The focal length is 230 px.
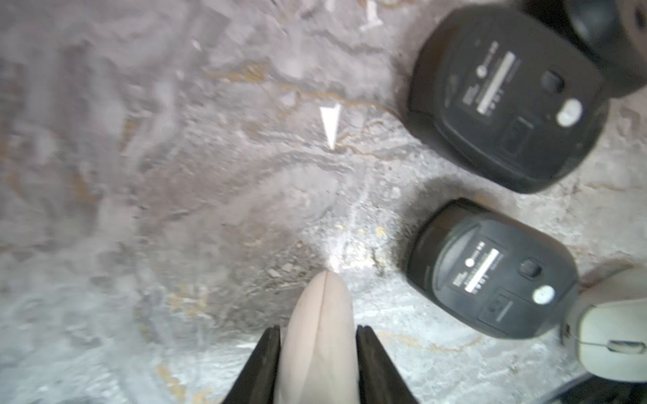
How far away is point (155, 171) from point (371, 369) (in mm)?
103

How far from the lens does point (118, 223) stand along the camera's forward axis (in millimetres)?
90

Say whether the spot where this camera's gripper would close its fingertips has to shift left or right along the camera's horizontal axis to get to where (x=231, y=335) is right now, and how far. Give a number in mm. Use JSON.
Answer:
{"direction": "left", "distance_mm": 42}

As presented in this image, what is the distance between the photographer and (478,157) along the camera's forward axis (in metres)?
0.090

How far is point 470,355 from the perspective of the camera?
0.155m

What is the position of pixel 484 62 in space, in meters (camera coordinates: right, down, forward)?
(0.060, -0.049, 0.082)

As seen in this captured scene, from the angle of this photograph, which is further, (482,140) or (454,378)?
(454,378)

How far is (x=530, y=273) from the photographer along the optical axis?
0.109 meters

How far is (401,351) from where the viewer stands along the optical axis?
139 mm

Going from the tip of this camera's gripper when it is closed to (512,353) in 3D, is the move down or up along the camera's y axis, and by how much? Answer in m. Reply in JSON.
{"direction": "down", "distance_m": 0.051}

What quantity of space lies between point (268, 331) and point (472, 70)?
12.0 centimetres

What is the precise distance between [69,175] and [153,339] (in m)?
0.072

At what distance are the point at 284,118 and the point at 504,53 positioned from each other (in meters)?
0.085

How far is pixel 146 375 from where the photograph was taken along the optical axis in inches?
4.07

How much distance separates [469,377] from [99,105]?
24.9cm

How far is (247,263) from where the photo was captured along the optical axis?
0.347 feet

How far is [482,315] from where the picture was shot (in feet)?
0.370

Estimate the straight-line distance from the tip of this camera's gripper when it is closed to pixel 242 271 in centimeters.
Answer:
4.3

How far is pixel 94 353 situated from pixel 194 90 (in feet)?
0.367

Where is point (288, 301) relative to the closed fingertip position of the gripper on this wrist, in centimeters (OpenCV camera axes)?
(-1.5, -0.6, 1.9)

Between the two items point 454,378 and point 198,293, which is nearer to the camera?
point 198,293

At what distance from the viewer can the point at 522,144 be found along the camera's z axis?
91 mm

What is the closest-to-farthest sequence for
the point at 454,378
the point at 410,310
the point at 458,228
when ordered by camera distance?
1. the point at 458,228
2. the point at 410,310
3. the point at 454,378

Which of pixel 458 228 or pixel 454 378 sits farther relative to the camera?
pixel 454 378

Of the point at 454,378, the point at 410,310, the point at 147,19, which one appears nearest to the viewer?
the point at 147,19

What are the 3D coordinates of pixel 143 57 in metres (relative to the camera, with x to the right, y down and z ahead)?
(-0.064, -0.051, 0.083)

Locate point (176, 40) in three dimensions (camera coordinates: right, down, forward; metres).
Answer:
(-0.053, -0.058, 0.084)
